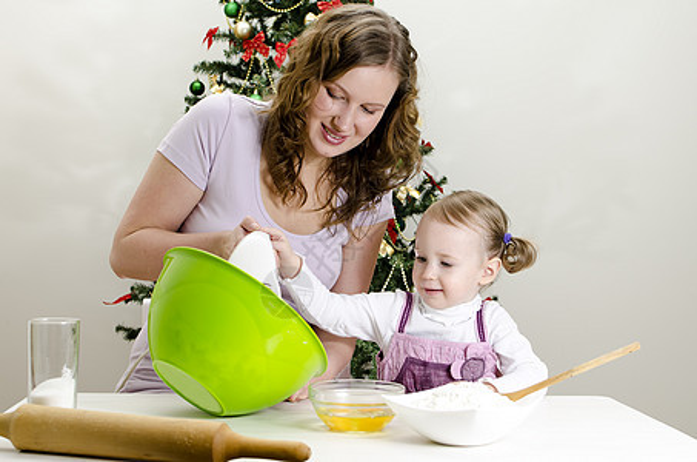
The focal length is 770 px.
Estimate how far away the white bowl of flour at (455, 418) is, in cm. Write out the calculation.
Opposite edges: (385, 400), (542, 400)
Physical size ≈ 19.8 cm
Apparent size = 542 - 385 = 157 px
Distance from the camera = focal length × physical size / apparent size = 770 × 19.8 / 157 = 97.1 cm
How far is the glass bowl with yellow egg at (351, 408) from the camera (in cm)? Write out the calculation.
Opposite edges: (309, 393), (404, 393)
Physical size ≈ 12.7 cm
Apparent size = 404 - 309 = 95 px
Distance from the camera = focal length × physical size / apparent size = 770 × 12.7 / 95 = 102.9 cm
